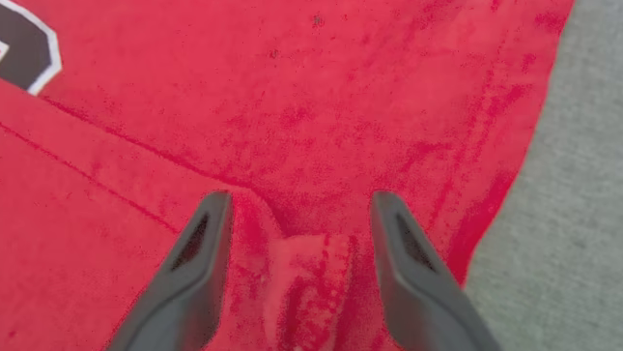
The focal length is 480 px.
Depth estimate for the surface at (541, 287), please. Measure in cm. It's roughly 13 cm from the lens.
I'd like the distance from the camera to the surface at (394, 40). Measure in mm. About 154 mm from the camera.
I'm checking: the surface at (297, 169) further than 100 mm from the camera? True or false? True
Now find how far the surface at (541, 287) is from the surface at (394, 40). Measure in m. Around 0.09 m, point to point.
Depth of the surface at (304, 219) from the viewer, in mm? It's 138 mm away.
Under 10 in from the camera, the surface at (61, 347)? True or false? True
